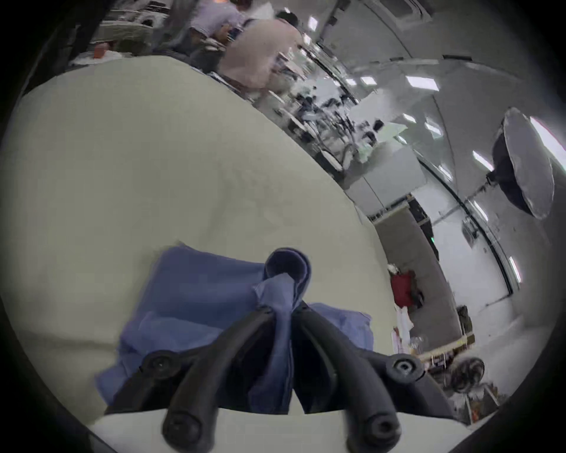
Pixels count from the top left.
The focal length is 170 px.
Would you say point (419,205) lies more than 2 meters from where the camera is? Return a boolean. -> True
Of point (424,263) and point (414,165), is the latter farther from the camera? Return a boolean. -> True
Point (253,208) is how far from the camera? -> 0.3 meters.
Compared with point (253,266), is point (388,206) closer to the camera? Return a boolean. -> False
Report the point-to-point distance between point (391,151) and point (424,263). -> 2.8 meters.
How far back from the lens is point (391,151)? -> 2.6 meters.
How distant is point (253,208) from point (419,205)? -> 4.8 meters.
